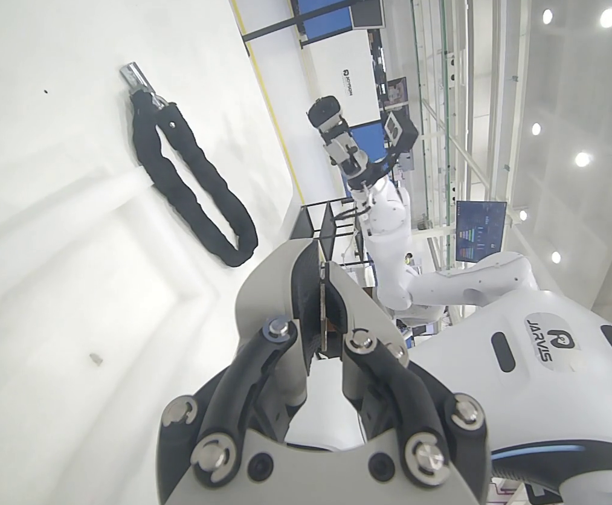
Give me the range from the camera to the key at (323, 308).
About 4.7 in
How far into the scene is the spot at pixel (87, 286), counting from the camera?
About 9.1 in
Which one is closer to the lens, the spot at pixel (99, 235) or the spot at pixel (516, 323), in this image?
The spot at pixel (99, 235)
